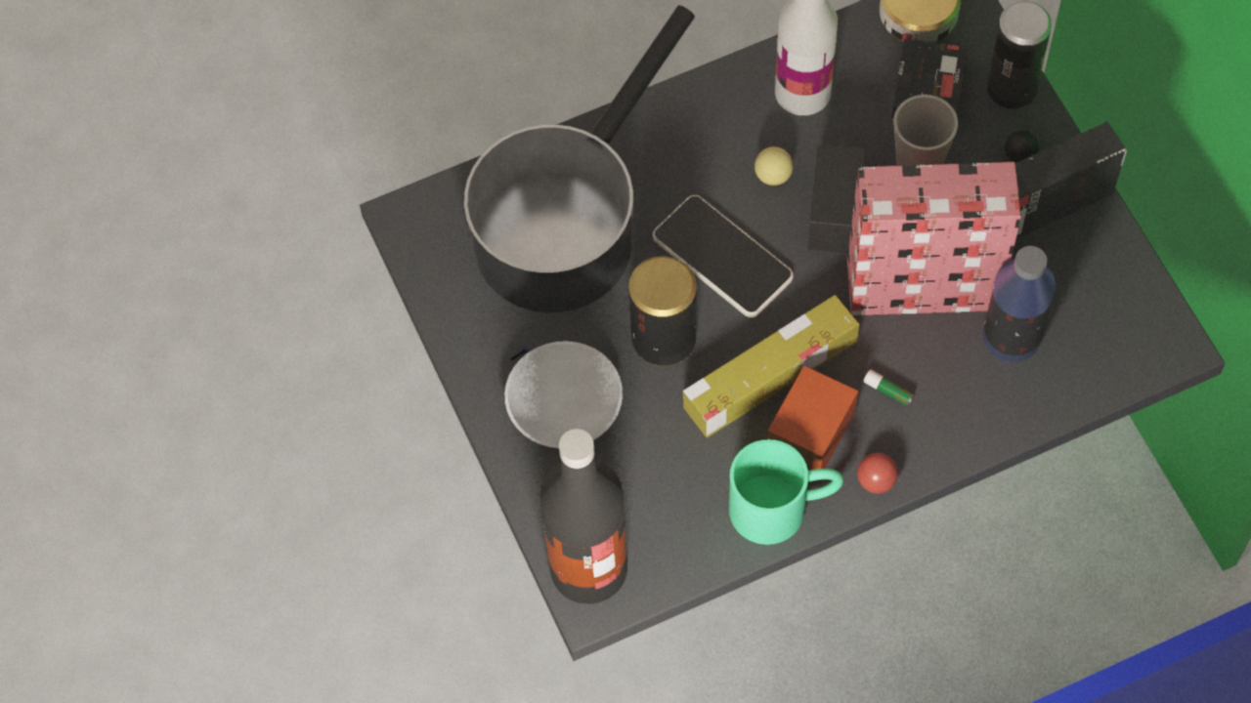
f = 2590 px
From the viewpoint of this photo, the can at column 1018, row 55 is 8.7 ft away.
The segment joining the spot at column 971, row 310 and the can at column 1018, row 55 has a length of 0.9 ft.
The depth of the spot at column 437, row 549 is 10.9 ft.
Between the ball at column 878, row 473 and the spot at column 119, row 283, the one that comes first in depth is the ball at column 878, row 473.
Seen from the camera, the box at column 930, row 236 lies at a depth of 8.2 ft.
